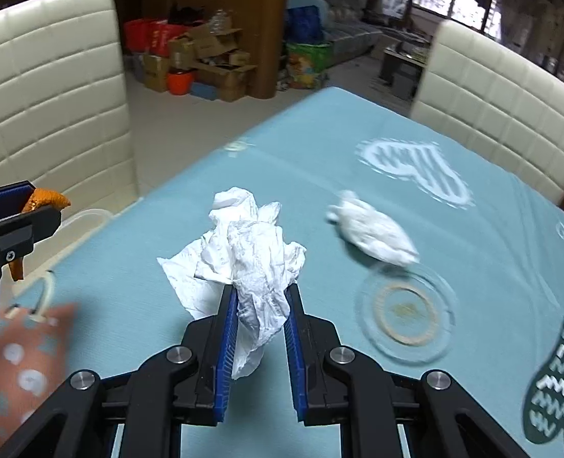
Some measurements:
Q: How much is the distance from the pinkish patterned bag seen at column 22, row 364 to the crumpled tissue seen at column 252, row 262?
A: 190 mm.
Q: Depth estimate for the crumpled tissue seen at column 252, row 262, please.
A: 107 mm.
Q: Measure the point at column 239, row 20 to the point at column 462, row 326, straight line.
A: 2295 mm.
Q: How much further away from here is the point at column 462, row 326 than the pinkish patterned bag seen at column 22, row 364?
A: 80 mm.
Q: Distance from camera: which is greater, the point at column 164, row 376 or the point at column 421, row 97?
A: The point at column 421, row 97.
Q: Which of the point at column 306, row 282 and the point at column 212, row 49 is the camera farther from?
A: The point at column 212, row 49.
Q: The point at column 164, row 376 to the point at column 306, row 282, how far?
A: 179 mm.
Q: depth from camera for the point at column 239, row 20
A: 1857 mm.
